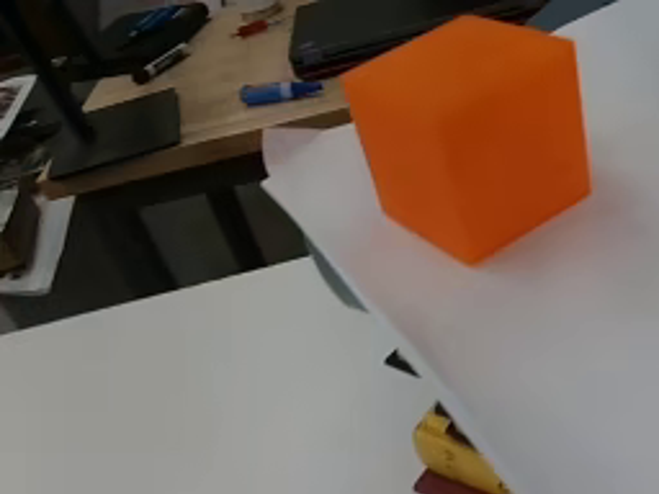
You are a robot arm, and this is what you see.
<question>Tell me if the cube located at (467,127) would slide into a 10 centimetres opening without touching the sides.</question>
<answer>Yes</answer>
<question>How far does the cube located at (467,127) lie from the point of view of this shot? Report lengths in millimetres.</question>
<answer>167</answer>
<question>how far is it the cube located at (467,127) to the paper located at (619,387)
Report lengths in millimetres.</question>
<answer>63</answer>
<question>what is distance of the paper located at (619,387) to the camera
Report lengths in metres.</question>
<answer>0.150</answer>
